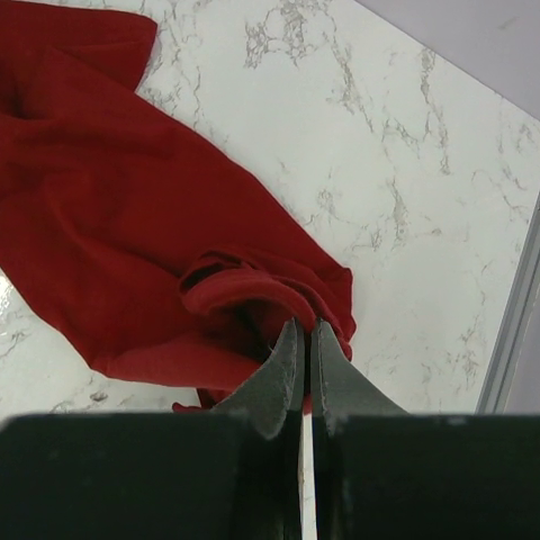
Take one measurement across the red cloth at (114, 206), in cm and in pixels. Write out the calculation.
Physical span: about 19.1 cm
Endpoints: (15, 285), (202, 138)
Span in the image = sqrt((202 - 15)^2 + (285 - 138)^2) = 238 px
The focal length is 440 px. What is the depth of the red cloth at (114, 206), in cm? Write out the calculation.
Distance = focal length * physical span / span in the image = 440 * 19.1 / 238 = 35.3 cm
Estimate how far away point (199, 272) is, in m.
0.36
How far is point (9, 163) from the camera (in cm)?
32.3
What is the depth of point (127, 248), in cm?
35.7
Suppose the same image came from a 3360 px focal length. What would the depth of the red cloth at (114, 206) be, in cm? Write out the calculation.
Distance = focal length * physical span / span in the image = 3360 * 19.1 / 238 = 269.6 cm
